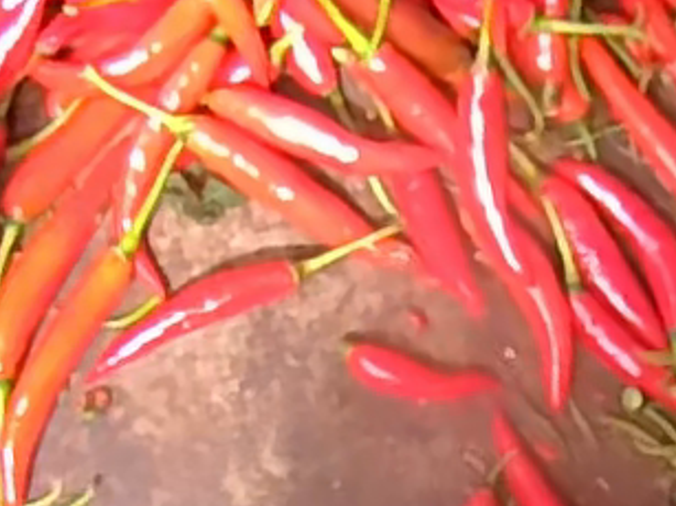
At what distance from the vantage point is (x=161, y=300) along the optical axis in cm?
56.1

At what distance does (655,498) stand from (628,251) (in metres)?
0.105

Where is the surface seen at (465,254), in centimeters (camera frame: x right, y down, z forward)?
(5.4, 0.1, 57.1)

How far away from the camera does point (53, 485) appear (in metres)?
0.542

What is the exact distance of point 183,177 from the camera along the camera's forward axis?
0.558m

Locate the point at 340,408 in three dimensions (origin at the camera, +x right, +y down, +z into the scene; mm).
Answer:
(1, 66, 562)

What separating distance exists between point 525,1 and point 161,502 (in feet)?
0.840

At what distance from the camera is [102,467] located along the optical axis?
0.546m

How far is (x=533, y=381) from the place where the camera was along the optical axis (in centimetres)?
56.9

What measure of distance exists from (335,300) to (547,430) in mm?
106

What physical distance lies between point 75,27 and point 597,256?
9.80 inches

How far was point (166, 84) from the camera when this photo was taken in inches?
22.14

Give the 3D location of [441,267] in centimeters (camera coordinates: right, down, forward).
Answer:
(4.3, 0.6, 56.1)

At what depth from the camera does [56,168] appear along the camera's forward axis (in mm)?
569

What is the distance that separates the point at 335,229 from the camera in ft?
1.864

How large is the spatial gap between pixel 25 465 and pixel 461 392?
0.187 m

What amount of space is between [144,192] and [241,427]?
0.109 metres

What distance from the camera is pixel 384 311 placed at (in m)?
0.574
